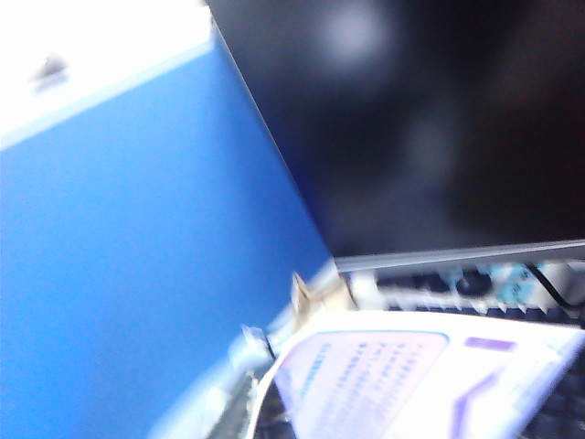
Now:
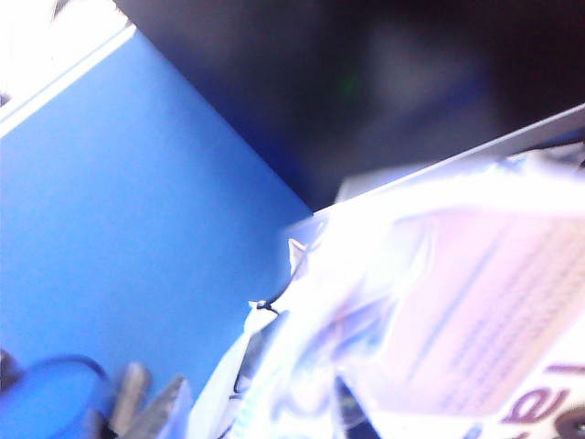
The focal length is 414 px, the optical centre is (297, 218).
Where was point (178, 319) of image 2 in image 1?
[171, 329]
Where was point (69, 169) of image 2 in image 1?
[112, 160]
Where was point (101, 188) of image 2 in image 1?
[135, 185]
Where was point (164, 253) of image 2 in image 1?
[175, 261]
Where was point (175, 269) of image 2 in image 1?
[181, 279]
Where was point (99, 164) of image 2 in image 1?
[140, 162]
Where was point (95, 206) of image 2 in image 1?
[126, 200]
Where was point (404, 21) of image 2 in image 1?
[475, 122]
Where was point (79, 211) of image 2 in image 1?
[109, 202]
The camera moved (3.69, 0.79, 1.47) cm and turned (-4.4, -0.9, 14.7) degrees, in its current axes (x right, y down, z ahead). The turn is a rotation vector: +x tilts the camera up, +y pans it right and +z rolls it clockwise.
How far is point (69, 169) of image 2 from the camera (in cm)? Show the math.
Match in image 1: (112, 160)
Lens distortion: small
Without the rotation = (112, 160) rotated by (4.4, 0.9, -14.7) degrees = (105, 177)
Shift in x = 105 - 69 = 36 px
Pixels from centre = 105 - 297 = -192 px
Depth = (focal length · move right - pixels from centre · move ahead) / shift = (414 · 3.69 - (-192) · 1.47) / 36 = (1527.66 - (-282.24)) / 36 = 1809.9 / 36 = 50.3 cm
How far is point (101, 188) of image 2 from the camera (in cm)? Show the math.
Match in image 1: (135, 185)
Lens distortion: small
Without the rotation = (135, 185) rotated by (4.4, 0.9, -14.7) degrees = (134, 195)
Shift in x = 134 - 101 = 33 px
Pixels from centre = 134 - 297 = -163 px
Depth = (focal length · move right - pixels from centre · move ahead) / shift = (414 · 3.69 - (-163) · 1.47) / 33 = (1527.66 - (-239.61)) / 33 = 1767.27 / 33 = 53.6 cm
